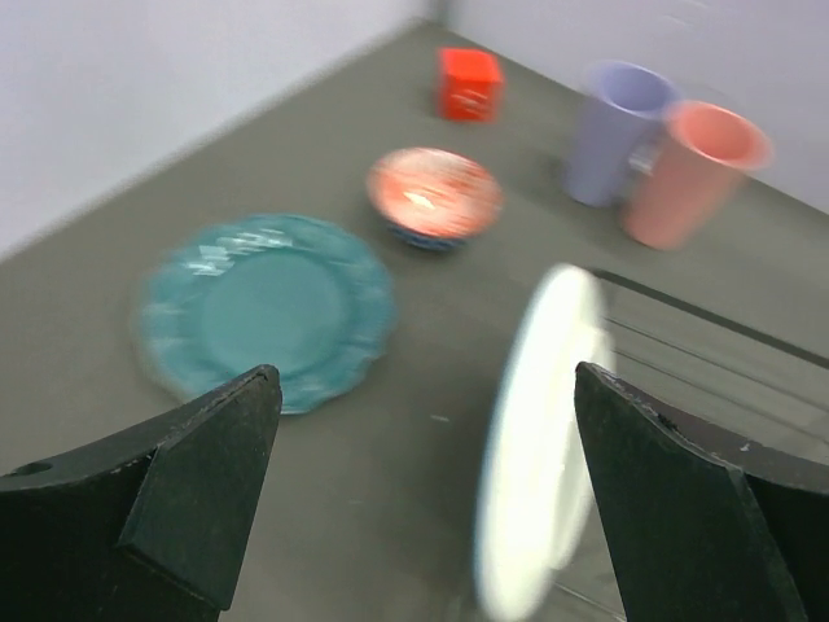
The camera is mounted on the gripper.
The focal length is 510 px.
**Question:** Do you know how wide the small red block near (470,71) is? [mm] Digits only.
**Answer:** 74

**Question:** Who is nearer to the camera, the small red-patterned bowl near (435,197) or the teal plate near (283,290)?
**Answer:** teal plate

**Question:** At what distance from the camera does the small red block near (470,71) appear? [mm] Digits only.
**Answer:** 599

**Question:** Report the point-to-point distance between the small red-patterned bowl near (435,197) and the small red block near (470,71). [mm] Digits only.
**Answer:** 184

